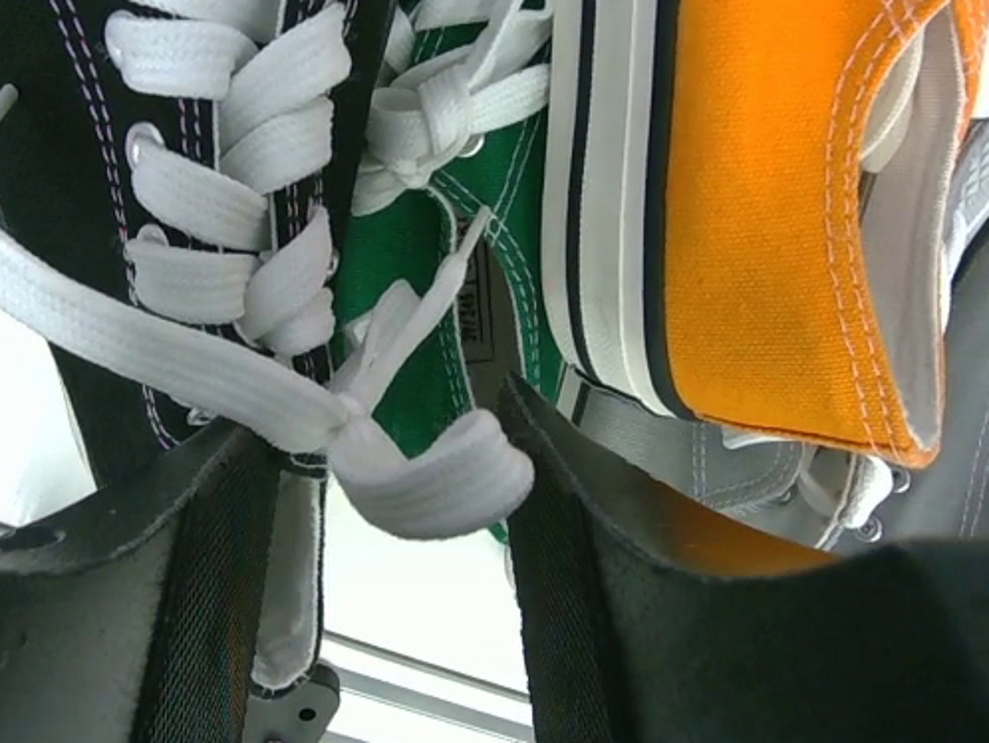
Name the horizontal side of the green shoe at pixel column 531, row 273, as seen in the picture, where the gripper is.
Left.

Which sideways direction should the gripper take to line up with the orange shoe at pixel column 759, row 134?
Right.

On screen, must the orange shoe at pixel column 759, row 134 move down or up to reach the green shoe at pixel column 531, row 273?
Down.

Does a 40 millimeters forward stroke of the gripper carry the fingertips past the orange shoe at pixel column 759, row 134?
Yes.

